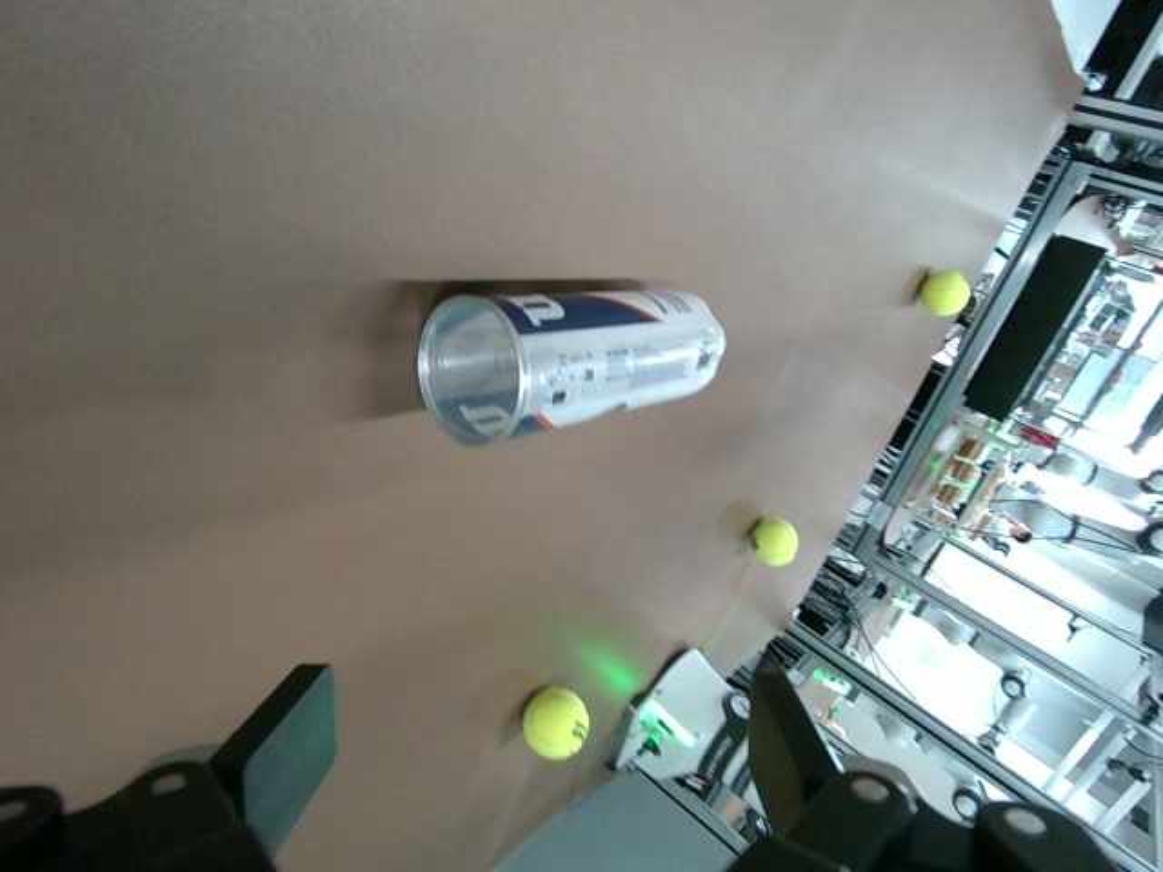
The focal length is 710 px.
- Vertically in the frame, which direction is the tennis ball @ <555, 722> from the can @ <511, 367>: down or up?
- down
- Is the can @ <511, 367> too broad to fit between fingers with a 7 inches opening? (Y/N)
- N
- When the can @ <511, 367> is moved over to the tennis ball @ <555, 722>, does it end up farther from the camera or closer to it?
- farther
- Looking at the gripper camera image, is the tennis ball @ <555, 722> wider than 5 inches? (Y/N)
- N
